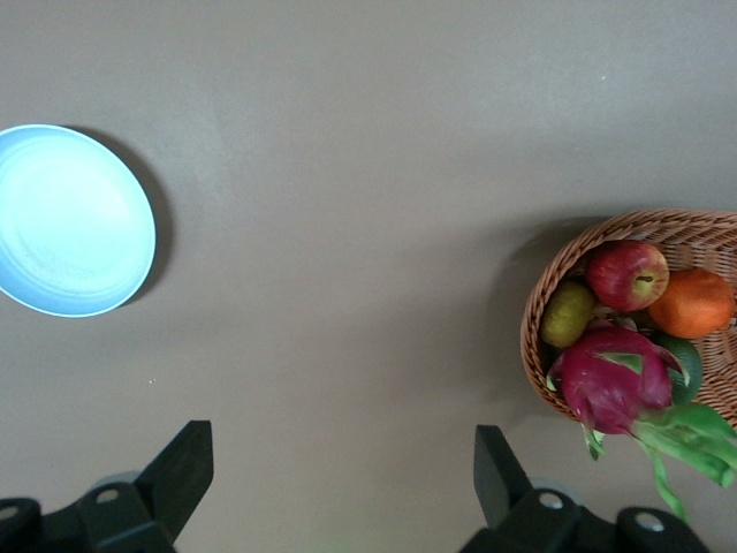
If a text caption were centered exactly between the orange fruit near (694,305) and the green pear near (569,310), on which side of the caption would the green pear near (569,310) be: right or left? Answer in JSON.
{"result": "left"}

Quick one, camera's view: which side of the orange fruit near (694,305) is farther from the gripper, right or left? Answer in JSON.
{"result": "right"}

If horizontal pixel positions are counted from the image's left edge, is the green pear near (569,310)'s value larger or smaller than the gripper's? Answer in JSON.
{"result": "larger"}

